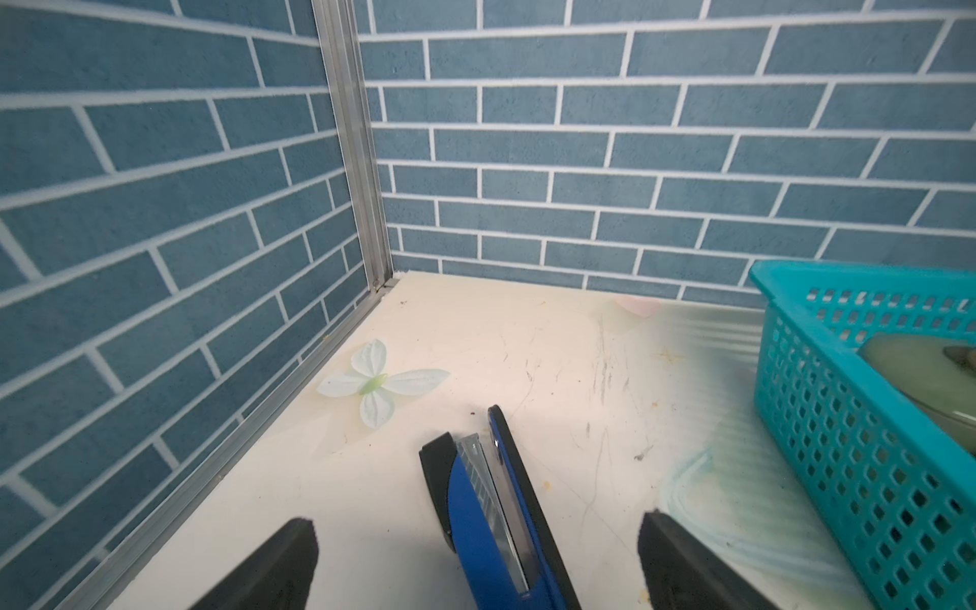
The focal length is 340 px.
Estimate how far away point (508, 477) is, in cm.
22.5
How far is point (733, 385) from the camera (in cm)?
30.5
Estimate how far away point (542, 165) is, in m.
0.42
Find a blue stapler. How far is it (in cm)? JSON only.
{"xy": [486, 502], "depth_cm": 20.2}
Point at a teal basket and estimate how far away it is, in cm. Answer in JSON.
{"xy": [865, 486], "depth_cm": 17.3}
